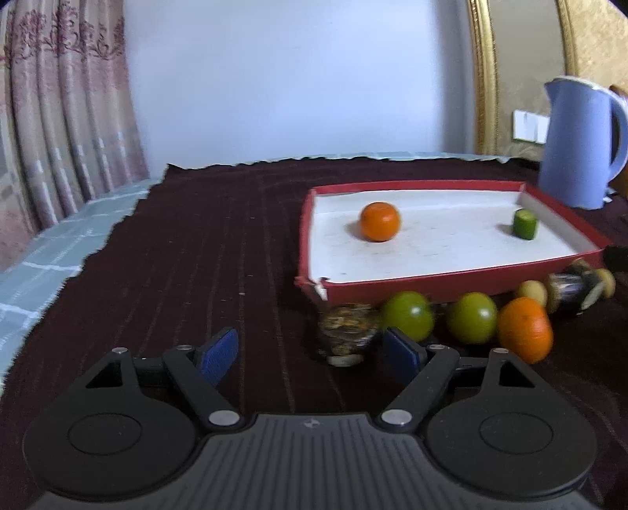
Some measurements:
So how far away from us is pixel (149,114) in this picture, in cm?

Looks like 91.9 cm.

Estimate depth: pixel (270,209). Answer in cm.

Pixel (270,209) sits about 39.1 cm away.

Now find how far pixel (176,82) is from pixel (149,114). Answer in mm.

approx 177 mm

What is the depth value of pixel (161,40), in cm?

Somewhere near 75.5 cm.

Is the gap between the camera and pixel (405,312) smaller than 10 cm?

no

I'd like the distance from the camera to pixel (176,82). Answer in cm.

I'd estimate 84.8 cm.

